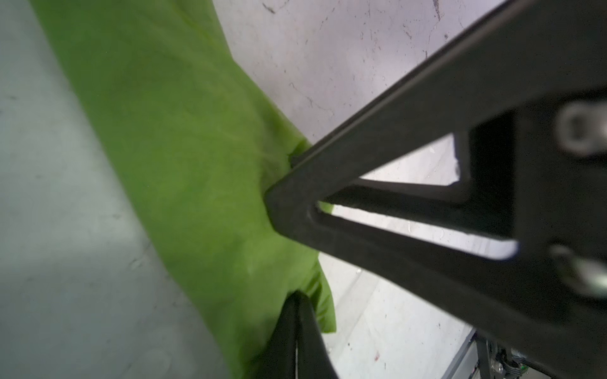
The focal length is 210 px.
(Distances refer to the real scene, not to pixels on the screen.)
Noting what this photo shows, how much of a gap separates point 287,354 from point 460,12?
0.361 metres

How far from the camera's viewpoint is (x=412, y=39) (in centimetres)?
18.1

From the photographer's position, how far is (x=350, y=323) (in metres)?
0.124

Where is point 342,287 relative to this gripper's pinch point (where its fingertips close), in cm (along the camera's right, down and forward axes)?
(2.6, 0.3, 2.8)

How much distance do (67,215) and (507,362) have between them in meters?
0.403

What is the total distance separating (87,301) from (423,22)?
28.0cm

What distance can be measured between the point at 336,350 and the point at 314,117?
0.120m

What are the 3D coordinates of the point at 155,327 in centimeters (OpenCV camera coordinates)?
(-4.8, 4.4, 7.2)

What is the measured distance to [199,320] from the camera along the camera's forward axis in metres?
0.080

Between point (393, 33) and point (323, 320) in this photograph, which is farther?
point (393, 33)

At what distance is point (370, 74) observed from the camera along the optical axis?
0.473 feet

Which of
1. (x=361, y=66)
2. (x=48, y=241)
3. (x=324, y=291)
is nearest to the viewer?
(x=48, y=241)

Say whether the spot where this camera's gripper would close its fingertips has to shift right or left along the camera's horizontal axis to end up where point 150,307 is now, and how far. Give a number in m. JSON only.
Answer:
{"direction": "left", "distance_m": 0.049}

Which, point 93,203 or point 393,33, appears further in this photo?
point 393,33

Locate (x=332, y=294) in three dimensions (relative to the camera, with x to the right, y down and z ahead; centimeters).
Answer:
(1.7, 5.1, 10.8)

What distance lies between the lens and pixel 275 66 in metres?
0.101

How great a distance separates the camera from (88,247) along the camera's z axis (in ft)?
0.207

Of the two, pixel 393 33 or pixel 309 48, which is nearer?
pixel 309 48

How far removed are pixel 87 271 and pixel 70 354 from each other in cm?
2.2

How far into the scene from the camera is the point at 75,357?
0.200ft

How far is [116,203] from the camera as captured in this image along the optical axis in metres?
0.067

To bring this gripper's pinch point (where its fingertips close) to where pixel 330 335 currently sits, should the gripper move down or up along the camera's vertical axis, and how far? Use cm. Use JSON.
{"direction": "down", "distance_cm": 2.4}

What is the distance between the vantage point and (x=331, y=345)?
0.380 ft

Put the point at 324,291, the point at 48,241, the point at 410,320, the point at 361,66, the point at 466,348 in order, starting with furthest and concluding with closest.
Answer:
1. the point at 466,348
2. the point at 410,320
3. the point at 361,66
4. the point at 324,291
5. the point at 48,241

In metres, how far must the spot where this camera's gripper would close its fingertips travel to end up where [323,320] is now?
0.019

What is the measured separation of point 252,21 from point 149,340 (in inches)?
4.85

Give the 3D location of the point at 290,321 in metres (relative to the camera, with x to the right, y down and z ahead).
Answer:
(-0.003, 0.045, 0.077)
